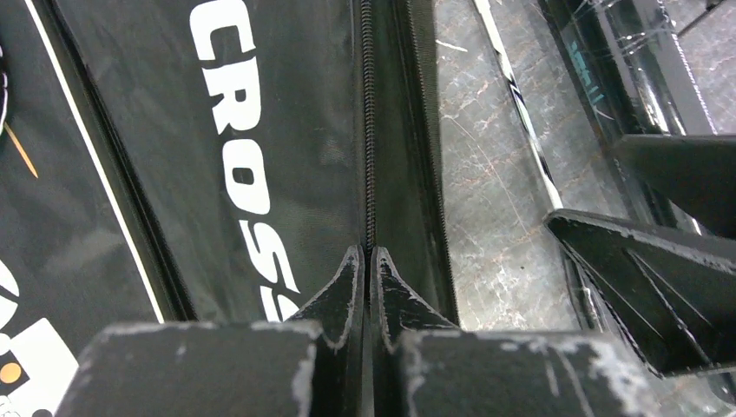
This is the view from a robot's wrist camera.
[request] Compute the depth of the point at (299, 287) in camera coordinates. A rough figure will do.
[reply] Approximately 0.27 m
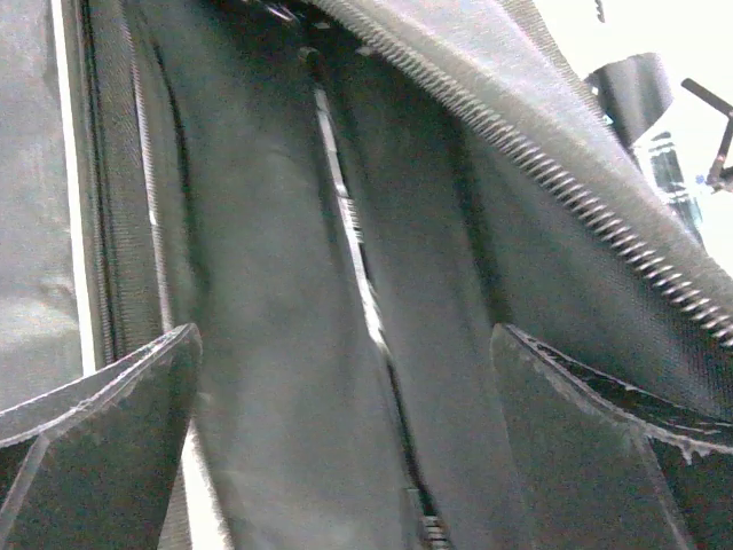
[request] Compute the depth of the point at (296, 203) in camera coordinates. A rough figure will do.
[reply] Approximately 0.24 m
